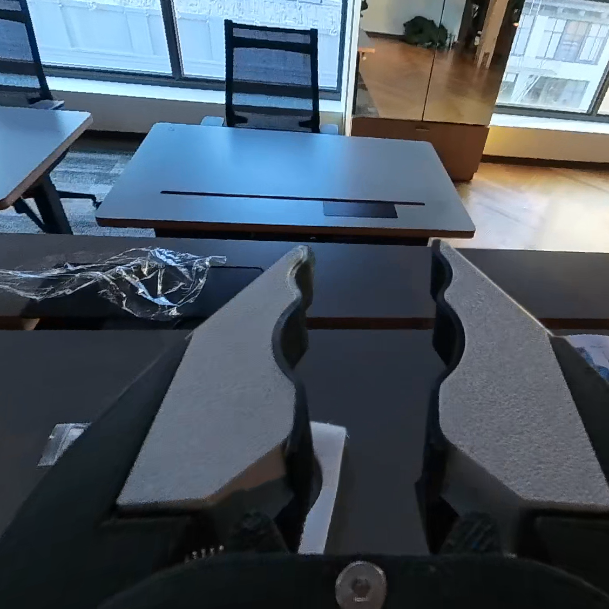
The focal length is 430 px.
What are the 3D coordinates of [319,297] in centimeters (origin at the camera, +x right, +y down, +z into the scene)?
(2.9, -1.2, 56.5)

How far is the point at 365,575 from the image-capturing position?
0.053 metres

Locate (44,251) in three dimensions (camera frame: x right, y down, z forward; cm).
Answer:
(-32.0, -7.3, 62.2)

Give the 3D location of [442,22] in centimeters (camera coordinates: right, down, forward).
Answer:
(83.9, -167.5, 238.3)

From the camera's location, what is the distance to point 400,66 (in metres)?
2.566

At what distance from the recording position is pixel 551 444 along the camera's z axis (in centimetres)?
6.6

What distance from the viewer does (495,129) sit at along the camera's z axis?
10.243 ft

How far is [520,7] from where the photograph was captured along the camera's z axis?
2276 mm

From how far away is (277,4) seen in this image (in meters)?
2.944

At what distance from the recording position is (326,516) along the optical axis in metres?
0.357

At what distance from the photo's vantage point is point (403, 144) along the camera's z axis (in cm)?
190.9

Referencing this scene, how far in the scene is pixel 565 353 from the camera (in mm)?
81
